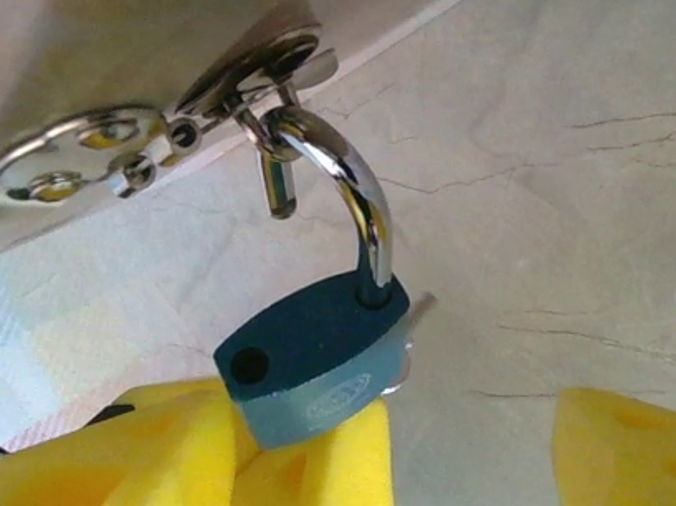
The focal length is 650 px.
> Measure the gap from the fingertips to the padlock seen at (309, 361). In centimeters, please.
Around 2.5 centimeters
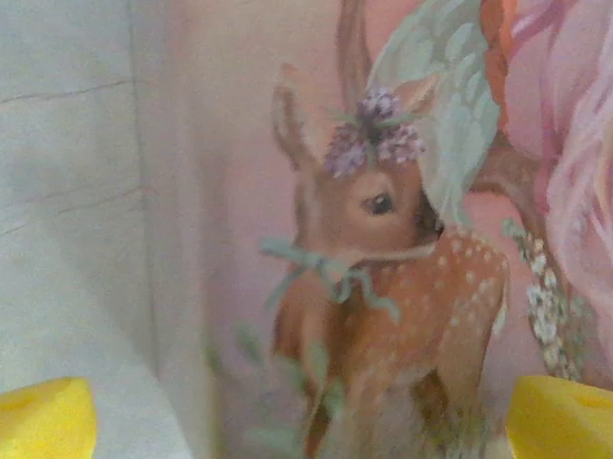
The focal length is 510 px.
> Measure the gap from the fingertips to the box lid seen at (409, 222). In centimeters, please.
Around 3.8 centimeters
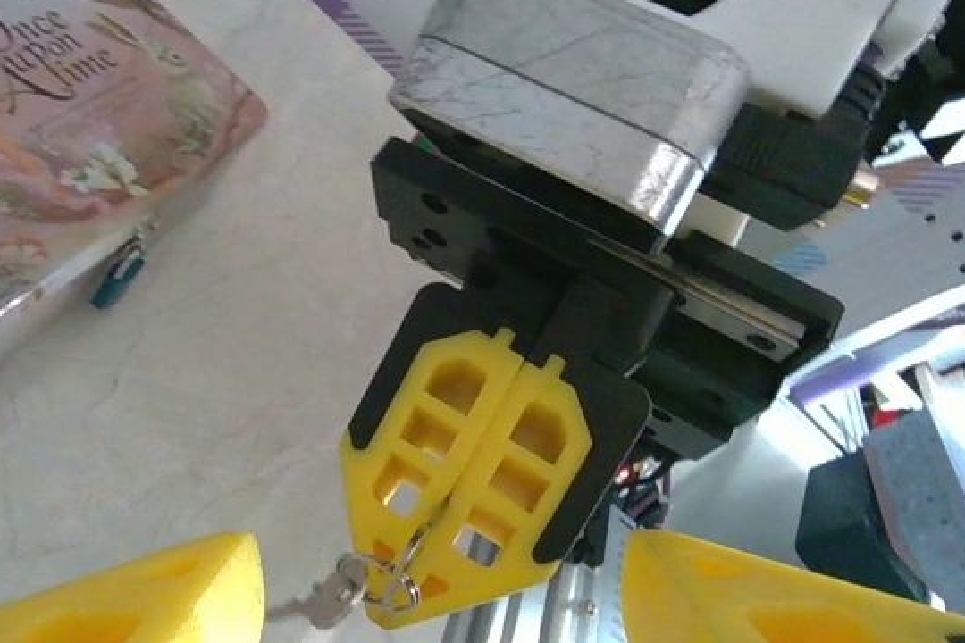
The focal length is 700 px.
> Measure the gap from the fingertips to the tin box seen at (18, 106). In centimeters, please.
Around 31.3 centimeters
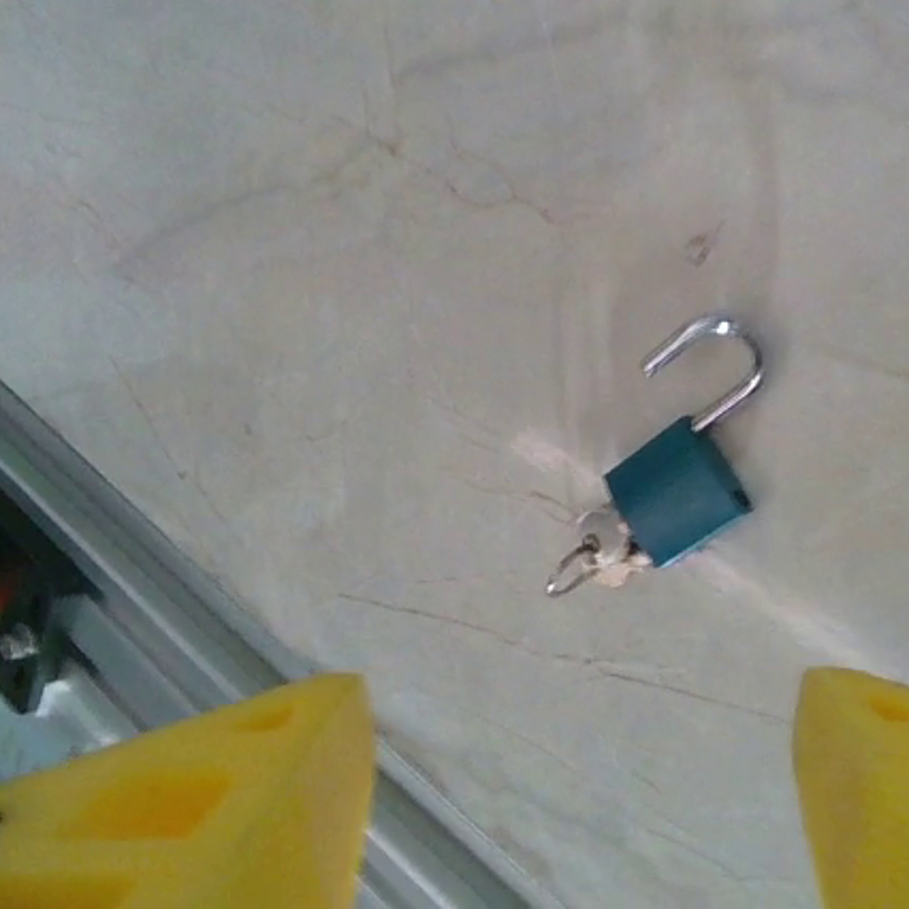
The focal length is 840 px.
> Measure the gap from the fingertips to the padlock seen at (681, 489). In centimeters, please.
Around 8.6 centimeters
